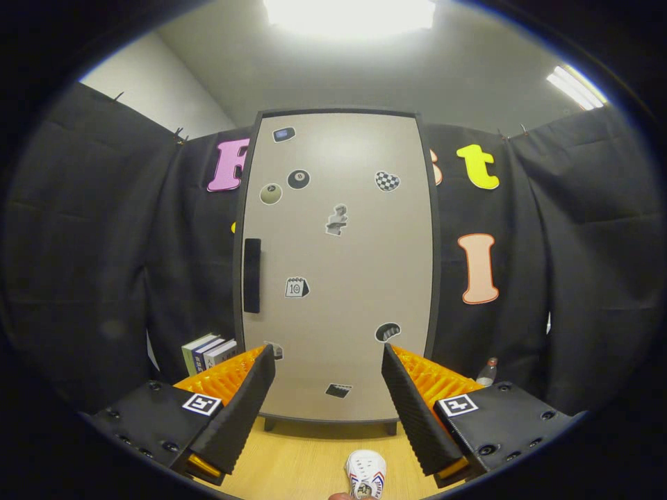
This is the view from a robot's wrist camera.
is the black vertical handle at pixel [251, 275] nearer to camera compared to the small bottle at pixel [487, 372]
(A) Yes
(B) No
(A)
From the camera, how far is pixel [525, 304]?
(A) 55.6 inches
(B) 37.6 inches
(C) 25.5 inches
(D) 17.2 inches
(C)
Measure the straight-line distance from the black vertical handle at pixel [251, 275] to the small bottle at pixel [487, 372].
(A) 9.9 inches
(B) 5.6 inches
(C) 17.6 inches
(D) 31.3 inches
(D)
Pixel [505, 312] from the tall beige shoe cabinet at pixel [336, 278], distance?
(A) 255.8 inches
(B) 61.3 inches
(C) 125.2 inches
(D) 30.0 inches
(D)
